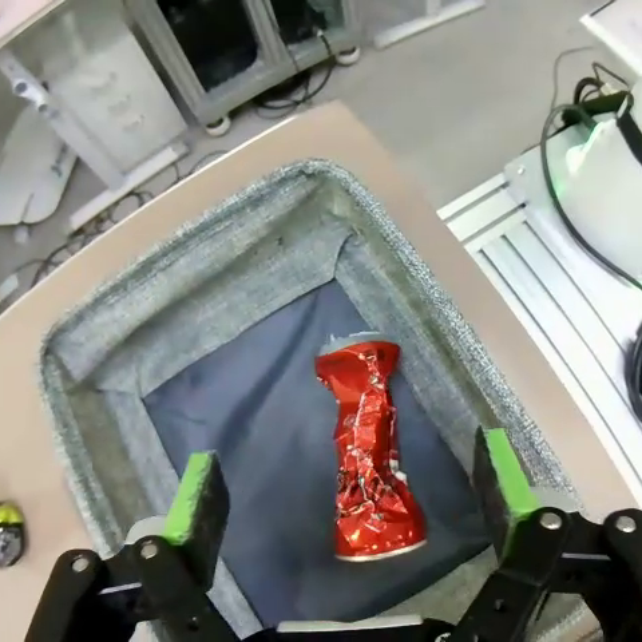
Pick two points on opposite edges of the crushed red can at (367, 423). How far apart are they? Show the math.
True size ≈ 12.2 cm
Opposite edges: (358, 335), (382, 557)
Apparent size = √((382 - 358)² + (557 - 335)²) = 223 px
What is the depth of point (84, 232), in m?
1.460
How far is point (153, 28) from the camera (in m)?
1.035
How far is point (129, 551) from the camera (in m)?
0.104
